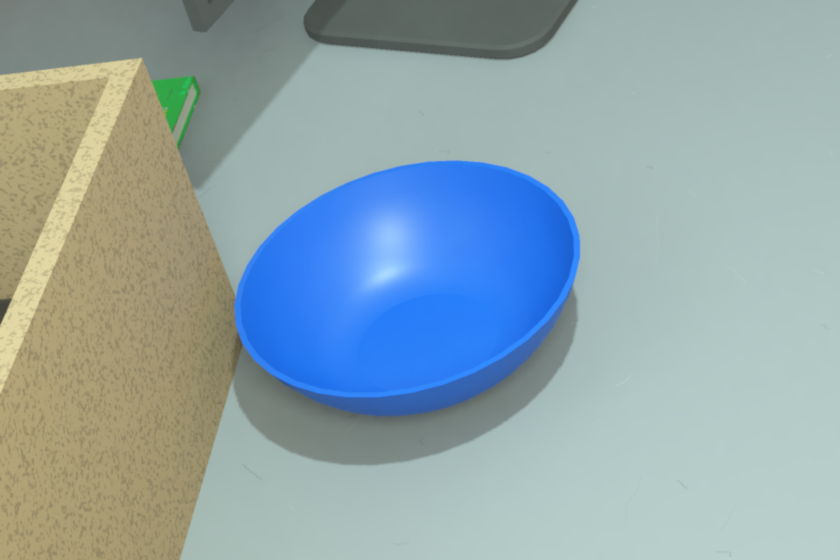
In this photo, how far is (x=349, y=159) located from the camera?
1.032 metres

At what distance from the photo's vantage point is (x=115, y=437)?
0.769 m

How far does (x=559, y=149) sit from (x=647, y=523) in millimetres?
279

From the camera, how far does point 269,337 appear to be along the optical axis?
0.878m

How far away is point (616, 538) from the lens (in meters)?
0.777

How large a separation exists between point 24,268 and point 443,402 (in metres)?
0.239

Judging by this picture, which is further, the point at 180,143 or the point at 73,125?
the point at 180,143

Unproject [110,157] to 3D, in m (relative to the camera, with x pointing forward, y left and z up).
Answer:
(0.789, 0.134, 0.053)

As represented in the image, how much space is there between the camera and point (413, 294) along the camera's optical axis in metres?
0.923

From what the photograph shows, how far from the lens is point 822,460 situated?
78.4cm

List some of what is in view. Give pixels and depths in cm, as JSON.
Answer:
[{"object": "bowl", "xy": [409, 286], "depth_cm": 92.7}]

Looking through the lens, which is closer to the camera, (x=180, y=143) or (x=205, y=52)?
(x=180, y=143)

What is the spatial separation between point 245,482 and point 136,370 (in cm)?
9.1

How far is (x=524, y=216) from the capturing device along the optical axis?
0.902 metres

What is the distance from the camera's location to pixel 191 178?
3.456ft

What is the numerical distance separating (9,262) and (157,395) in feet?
0.474

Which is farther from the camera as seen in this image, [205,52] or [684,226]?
[205,52]

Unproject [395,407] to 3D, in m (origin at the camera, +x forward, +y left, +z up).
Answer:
(0.813, 0.011, -0.057)
